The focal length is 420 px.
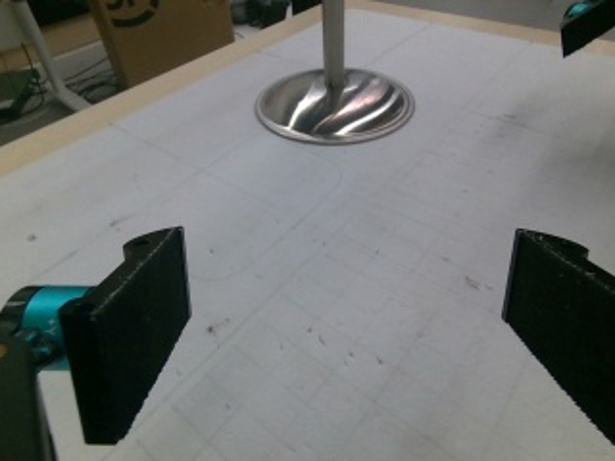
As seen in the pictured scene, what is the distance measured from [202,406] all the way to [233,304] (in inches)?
2.27

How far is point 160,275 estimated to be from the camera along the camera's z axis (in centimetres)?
8.8

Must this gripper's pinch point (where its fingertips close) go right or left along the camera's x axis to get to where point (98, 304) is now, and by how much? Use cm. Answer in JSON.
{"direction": "left", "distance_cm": 4.3}

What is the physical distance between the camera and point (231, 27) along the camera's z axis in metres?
1.838

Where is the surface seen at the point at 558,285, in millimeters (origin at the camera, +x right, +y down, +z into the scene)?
(50, 11, 83)

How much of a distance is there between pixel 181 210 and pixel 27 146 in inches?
7.10

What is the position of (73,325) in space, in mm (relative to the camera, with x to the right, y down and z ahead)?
(-37, 15, 65)

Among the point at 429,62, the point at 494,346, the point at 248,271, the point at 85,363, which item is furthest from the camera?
the point at 429,62

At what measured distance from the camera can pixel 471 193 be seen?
0.293 meters

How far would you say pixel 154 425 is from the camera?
7.35 inches

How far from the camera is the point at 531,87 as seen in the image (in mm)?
403

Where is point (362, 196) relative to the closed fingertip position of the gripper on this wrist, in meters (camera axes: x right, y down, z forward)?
(0.029, -0.031, 0.182)

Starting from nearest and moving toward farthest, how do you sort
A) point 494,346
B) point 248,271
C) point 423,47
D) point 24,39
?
point 494,346, point 248,271, point 423,47, point 24,39

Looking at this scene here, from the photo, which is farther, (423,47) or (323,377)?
(423,47)

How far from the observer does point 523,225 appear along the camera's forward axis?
0.268 meters

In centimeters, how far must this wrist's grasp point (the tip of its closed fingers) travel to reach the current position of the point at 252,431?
11.2

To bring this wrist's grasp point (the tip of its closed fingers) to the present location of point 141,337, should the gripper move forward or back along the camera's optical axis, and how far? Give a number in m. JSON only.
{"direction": "back", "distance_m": 0.034}

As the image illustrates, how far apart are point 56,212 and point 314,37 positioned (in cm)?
37.2

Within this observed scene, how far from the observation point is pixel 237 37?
2.152 metres

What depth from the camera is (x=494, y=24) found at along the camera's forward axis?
57.3 cm

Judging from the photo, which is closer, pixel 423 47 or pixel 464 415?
pixel 464 415

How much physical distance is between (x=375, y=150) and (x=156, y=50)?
167.6 cm

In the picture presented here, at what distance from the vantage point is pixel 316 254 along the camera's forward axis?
25.7 cm

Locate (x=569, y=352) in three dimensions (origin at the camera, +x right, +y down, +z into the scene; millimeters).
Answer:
(51, 24, 81)

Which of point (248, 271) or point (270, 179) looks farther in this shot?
point (270, 179)

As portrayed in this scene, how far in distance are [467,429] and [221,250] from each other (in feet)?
0.545

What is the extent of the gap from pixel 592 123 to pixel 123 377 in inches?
16.05
